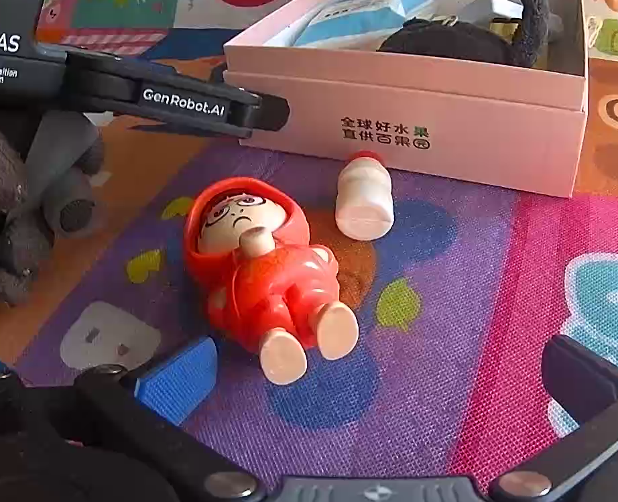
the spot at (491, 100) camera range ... 21.3 centimeters
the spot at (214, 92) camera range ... 19.5 centimeters
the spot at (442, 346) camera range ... 18.6 centimeters
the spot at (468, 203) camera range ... 24.1 centimeters
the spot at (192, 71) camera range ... 42.3 centimeters
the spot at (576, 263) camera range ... 19.9 centimeters
